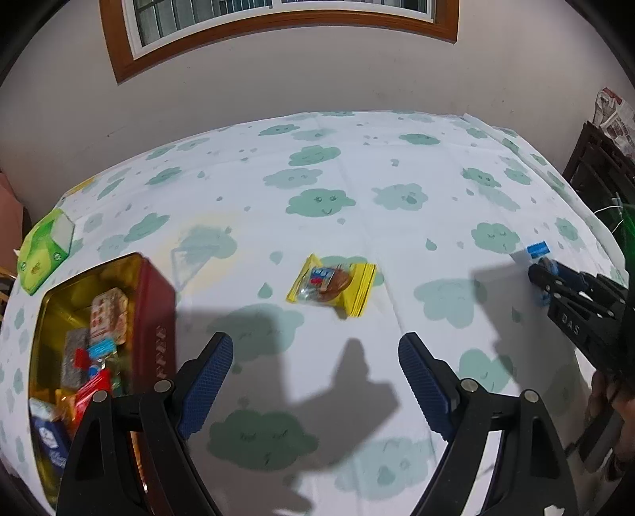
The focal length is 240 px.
The distance between the lens and the yellow snack packet at pixel x=333, y=285 is 16.2 cm.
The distance between the lens and the red tin at pixel x=156, y=313 is 14.7 cm.
The distance between the lens and the surface at x=190, y=179 is 29.0 cm.
The distance between the lens and the surface at x=398, y=100 is 87.4 cm.
The distance between the lens and the surface at x=277, y=66 is 73.0 cm.
The distance between the lens and the surface at x=221, y=347 is 9.6 cm.
